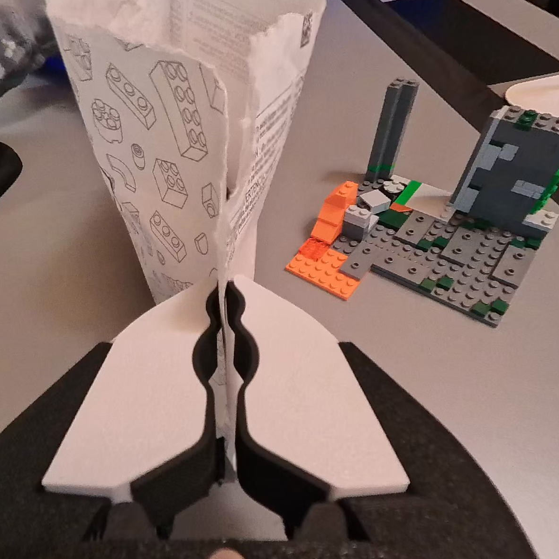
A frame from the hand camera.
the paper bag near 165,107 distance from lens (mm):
116
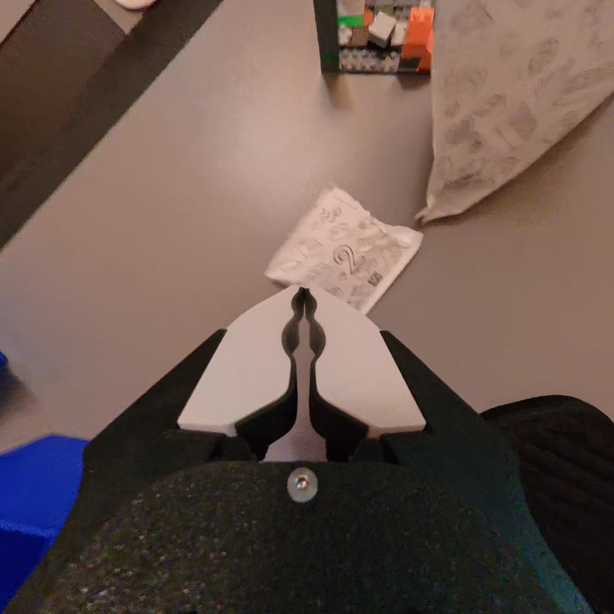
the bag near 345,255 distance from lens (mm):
211
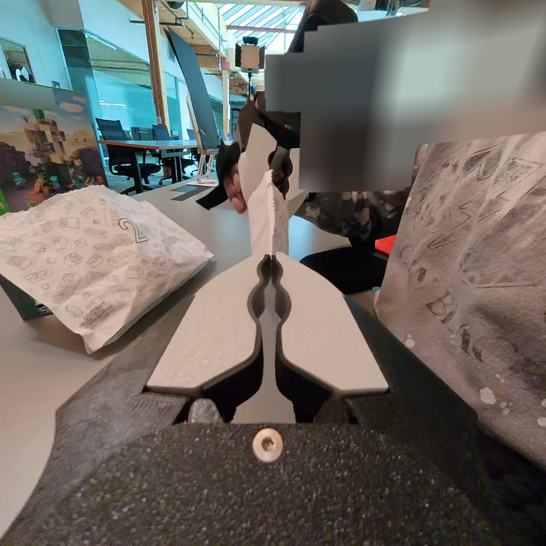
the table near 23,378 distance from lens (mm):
227
